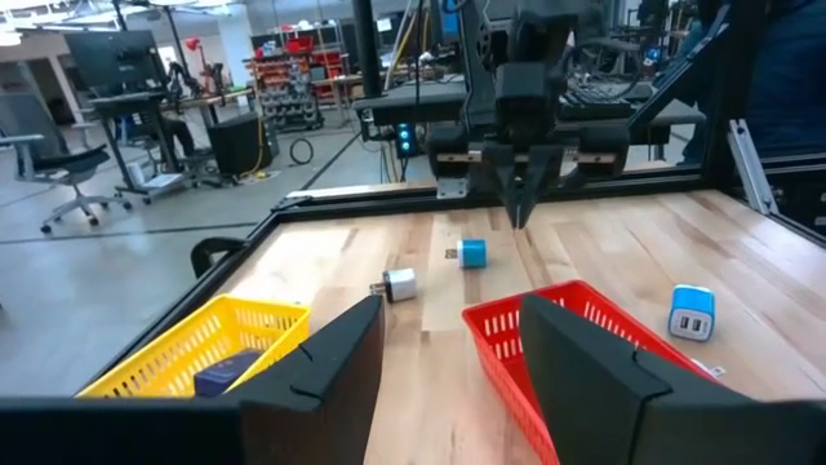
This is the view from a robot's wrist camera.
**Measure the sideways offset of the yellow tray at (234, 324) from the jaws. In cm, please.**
18.5 left

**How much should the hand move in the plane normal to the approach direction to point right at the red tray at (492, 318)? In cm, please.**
5.0 right and 12.1 down

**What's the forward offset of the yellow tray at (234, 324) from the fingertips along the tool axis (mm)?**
247

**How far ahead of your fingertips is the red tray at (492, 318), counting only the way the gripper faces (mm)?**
197

